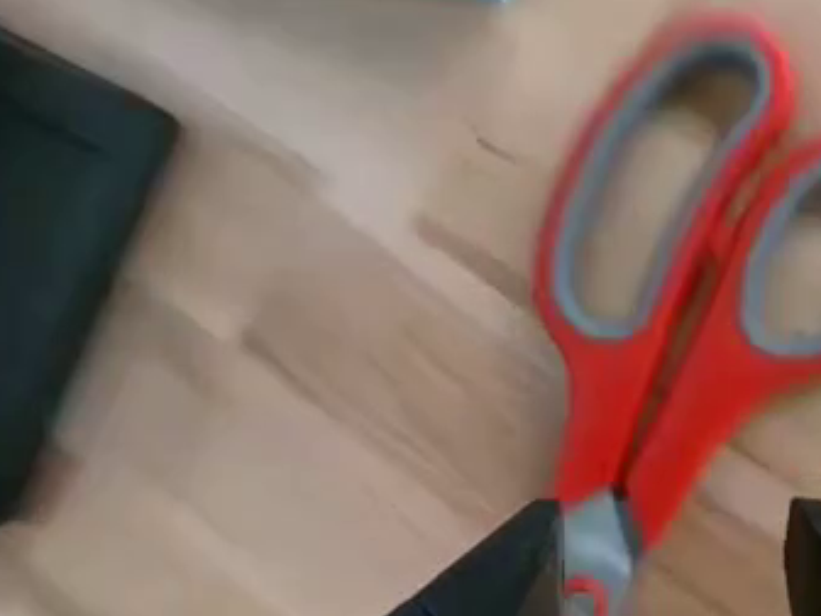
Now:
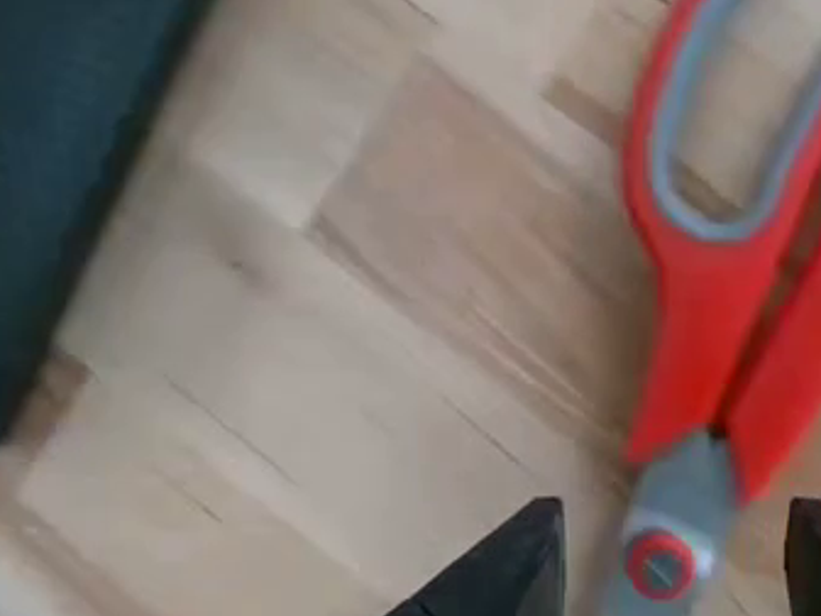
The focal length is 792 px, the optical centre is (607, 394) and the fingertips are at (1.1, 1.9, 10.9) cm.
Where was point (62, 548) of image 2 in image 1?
[62, 600]
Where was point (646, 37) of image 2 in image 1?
[540, 179]
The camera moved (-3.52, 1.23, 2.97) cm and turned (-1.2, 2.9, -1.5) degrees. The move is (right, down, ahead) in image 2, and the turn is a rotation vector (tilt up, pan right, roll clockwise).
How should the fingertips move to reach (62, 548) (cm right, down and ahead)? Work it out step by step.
In image 1: (62, 600)
Lens distortion: small
Without the rotation = (62, 600) rotated by (1.2, -2.9, 1.5) degrees = (-1, 574)
Parallax in x = -1 − 62 = -63 px
Pixels from centre = -1 − 607 = -608 px
Depth = (focal length × move right − pixels from centre × move ahead) / parallax = (792 × (-3.52) − (-608) × 2.97) / (-63) = (-2787.84 − (-1805.76)) / (-63) = -982.08 / (-63) = 15.6 cm
Right of the camera ≈ -10.9 cm
Down from the camera ≈ 3.1 cm
Offset = (right, down, depth) − fingertips = (-10.9, 3.1, 15.6) − (1.1, 1.9, 10.9) = (-12.0, 1.2, 4.7) cm
If I closed now, would that point be between the fingertips? no
